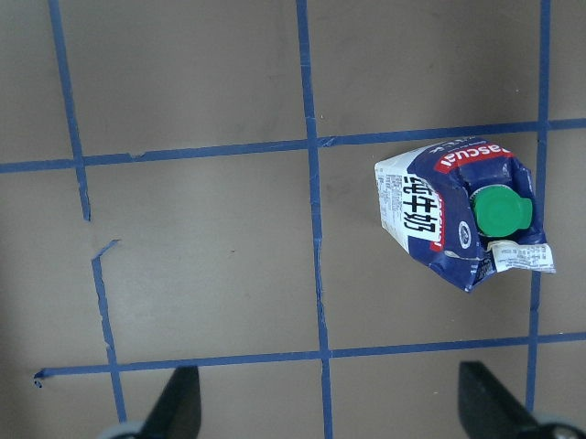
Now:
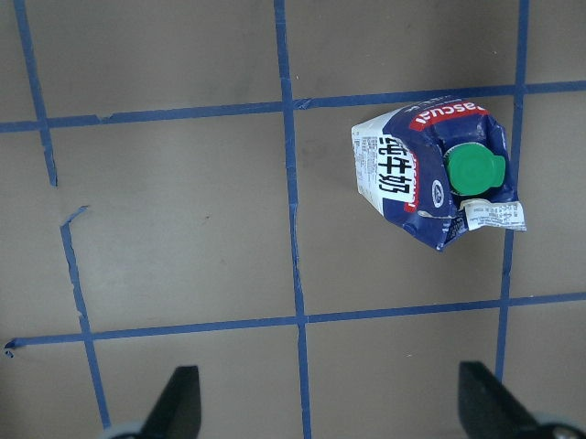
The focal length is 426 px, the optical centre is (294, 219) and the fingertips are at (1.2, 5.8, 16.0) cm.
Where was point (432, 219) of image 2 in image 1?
[459, 259]
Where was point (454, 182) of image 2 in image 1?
[481, 223]
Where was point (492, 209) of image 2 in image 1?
[520, 251]
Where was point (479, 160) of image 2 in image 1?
[505, 202]
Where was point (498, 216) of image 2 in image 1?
[526, 258]
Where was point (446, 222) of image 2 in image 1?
[474, 264]
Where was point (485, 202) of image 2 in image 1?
[513, 244]
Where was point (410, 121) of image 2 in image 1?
[435, 162]
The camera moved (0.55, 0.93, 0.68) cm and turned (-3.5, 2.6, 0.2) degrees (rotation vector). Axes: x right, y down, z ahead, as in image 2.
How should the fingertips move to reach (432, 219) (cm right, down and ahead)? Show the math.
In image 1: (459, 259)
Lens distortion: small, but the point shifts too little to triangulate reliably
Estimated depth ≈ 27.3 cm
Right of the camera = (x − centre x) × depth ÷ focal length = (432 − 294) × 27.3 ÷ 426 = 8.8 cm
Down from the camera = (y − centre y) × depth ÷ focal length = (219 − 219) × 27.3 ÷ 426 = 0.0 cm
From the fingertips = (right, down, depth) − fingertips = (8.8, 0.0, 27.3) − (1.2, 5.8, 16.0) = (7.6, -5.8, 11.3) cm
Is that point where the fingertips would close? no
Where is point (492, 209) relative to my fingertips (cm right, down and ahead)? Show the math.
In image 1: (520, 251)
Lens distortion: small
Without the rotation = (520, 251) rotated by (3.5, -2.6, -0.2) degrees = (495, 224)
Disparity in y = 224 − 209 = 15 px
Pixels from centre = 224 − 219 = 5 px
Depth = (focal length × move down − pixels from centre × move ahead) ÷ disparity = (426 × 0.93 − 5 × 0.68) ÷ 15 = (396.18 − 3.4) ÷ 15 = 392.78 ÷ 15 = 26.2 cm
Right of the camera = (x − centre x) × depth ÷ focal length = (492 − 294) × 26.2 ÷ 426 = 12.2 cm
Down from the camera = (y − centre y) × depth ÷ focal length = (209 − 219) × 26.2 ÷ 426 = -0.6 cm
From the fingertips = (right, down, depth) − fingertips = (12.2, -0.6, 26.2) − (1.2, 5.8, 16.0) = (11.0, -6.4, 10.2) cm
Is that point where the fingertips would close? no
